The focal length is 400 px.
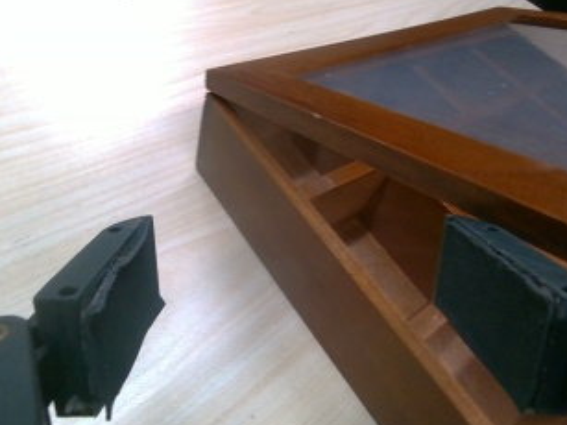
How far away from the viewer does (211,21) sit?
308 mm

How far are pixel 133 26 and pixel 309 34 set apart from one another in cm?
14.0

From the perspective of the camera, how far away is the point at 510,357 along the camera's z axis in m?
0.079

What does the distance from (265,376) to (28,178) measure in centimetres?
14.7

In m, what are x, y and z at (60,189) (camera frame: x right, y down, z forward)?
(-0.110, -0.011, 0.190)

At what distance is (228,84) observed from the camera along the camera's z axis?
0.188 metres

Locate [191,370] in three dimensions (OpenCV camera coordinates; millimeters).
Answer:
(-38, 64, 160)

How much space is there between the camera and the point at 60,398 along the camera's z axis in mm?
62

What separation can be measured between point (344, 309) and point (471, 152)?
7.5 cm

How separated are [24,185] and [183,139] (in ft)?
0.281

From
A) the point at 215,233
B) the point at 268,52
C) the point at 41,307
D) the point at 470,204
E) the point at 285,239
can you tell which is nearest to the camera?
the point at 41,307

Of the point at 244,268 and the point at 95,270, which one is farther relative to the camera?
the point at 244,268

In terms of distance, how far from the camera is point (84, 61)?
0.245 metres

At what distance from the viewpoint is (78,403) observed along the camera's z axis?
62mm

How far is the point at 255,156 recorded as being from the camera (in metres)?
0.177

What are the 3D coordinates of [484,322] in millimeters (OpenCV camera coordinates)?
(43, 23, 87)

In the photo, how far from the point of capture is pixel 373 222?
21.7 centimetres

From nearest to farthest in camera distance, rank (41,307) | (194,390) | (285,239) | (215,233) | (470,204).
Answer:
(41,307), (470,204), (194,390), (285,239), (215,233)

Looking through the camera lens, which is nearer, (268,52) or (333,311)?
(333,311)

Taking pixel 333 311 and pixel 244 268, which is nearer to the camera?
pixel 333 311

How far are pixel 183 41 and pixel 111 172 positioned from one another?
13.1 centimetres

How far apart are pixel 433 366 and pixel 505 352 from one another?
0.179 feet

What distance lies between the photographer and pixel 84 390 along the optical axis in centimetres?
6.2
